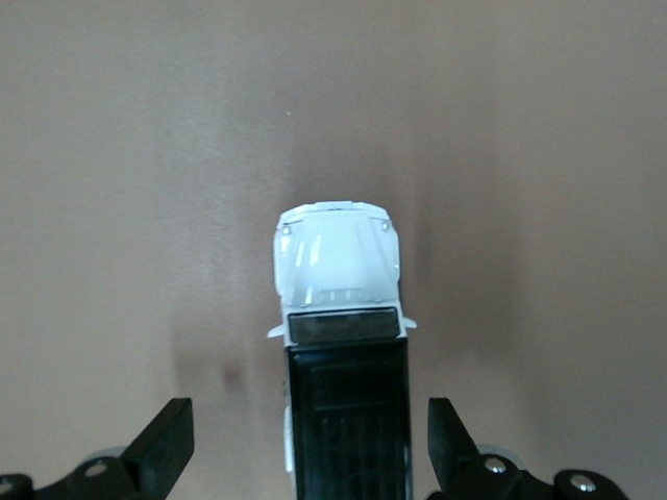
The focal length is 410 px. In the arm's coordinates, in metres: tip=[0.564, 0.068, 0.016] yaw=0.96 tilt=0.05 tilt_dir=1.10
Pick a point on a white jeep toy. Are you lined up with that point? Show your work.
White jeep toy: pixel (342, 365)
Where the gripper would land: (311, 407)
Gap right in the picture ≈ 0.012 m
Gap up in the picture ≈ 0.027 m
Picture right, in the arm's axes = (cos(yaw), sin(yaw)) = (cos(0.96), sin(0.96)) = (0.574, 0.819)
Picture up, in the arm's axes = (-sin(yaw), cos(yaw)) = (-0.819, 0.574)
Move = gap right · picture right + gap up · picture up = 0.012 · (0.574, 0.819) + 0.027 · (-0.819, 0.574) = (-0.015, 0.025) m
New position = tip + move = (0.564, 0.068) + (-0.015, 0.025) = (0.549, 0.093) m
Length of the move = √((-0.015)² + 0.025²) = 0.029 m
Lined up (within 0.02 m)? 0.029 ≥ 0.02, so no
